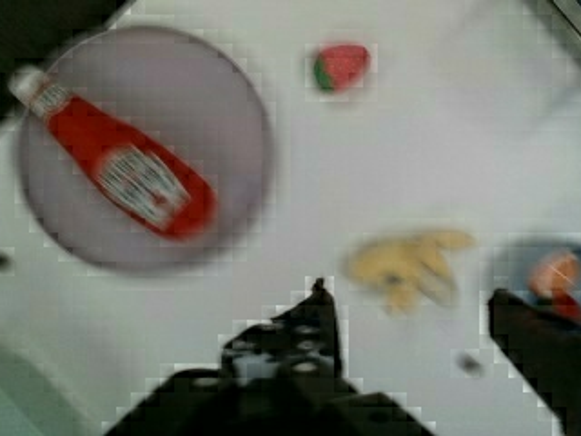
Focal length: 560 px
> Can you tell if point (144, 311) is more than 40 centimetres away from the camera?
yes
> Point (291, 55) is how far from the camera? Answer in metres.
0.589
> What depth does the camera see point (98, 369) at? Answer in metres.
0.597
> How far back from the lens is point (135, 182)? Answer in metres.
0.571
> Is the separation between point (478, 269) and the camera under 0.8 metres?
yes
